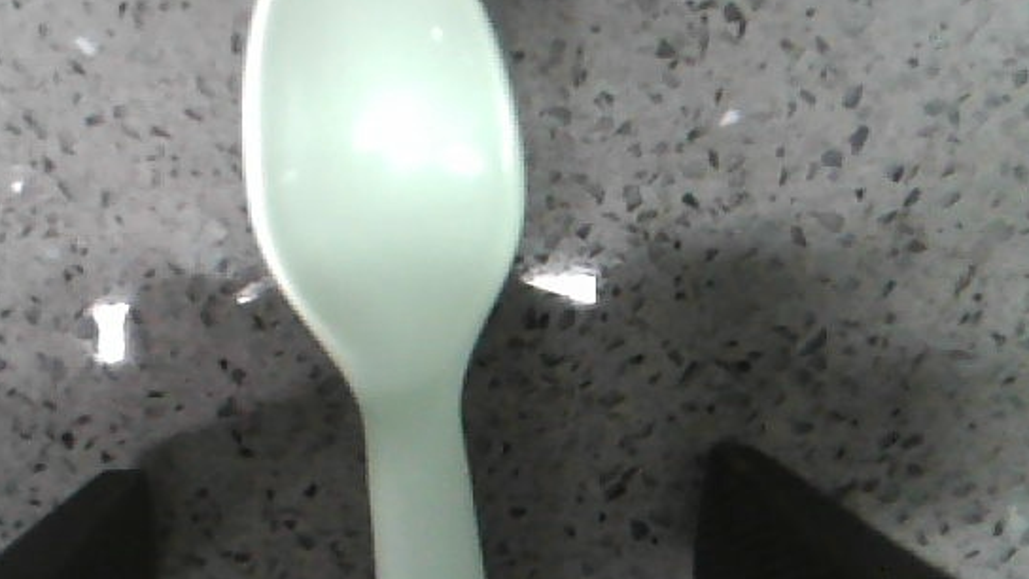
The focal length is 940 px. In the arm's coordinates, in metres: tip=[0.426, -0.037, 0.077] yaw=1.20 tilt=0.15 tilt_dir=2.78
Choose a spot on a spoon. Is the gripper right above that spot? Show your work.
Spoon: pixel (377, 101)
Where the gripper would land: (424, 516)
Error right in the image ≈ -0.006 m
Error up in the image ≈ 0.052 m
Image right, in the arm's axes = (cos(yaw), sin(yaw)) = (cos(1.20), sin(1.20)) = (0.362, 0.932)
Image up, in the arm's axes = (-sin(yaw), cos(yaw)) = (-0.932, 0.362)
Move = error right * image right + error up * image up = -0.006 * (0.362, 0.932) + 0.052 * (-0.932, 0.362) = (-0.051, 0.013) m
Target = tip + move = (0.426, -0.037) + (-0.051, 0.013) = (0.375, -0.024) m
Distance to move = sqrt((-0.051)^2 + 0.013^2) = 0.053 m
Lined up (within 0.02 m)? 0.053 >= 0.02, so no
